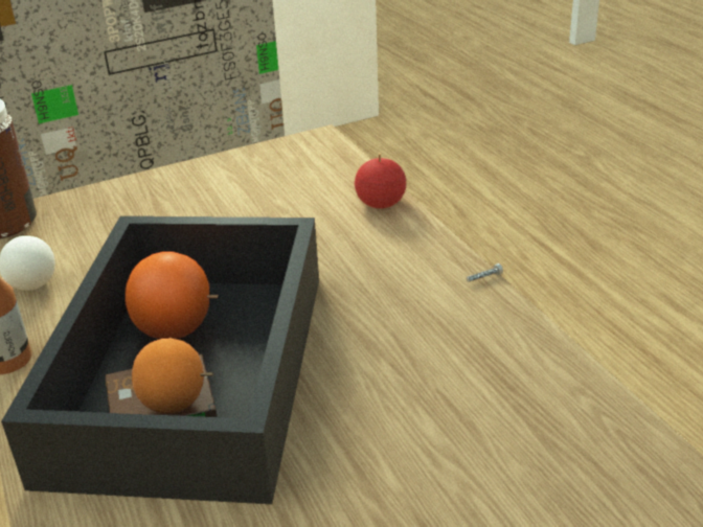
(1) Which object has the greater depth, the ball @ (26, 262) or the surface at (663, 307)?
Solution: surface at (663, 307)
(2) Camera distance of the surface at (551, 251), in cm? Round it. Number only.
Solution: 250
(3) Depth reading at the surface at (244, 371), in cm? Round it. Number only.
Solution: 83
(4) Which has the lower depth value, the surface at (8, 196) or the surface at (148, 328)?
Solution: surface at (148, 328)
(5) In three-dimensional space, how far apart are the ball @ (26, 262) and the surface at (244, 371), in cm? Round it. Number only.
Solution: 27
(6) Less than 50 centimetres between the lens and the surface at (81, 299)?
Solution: No.
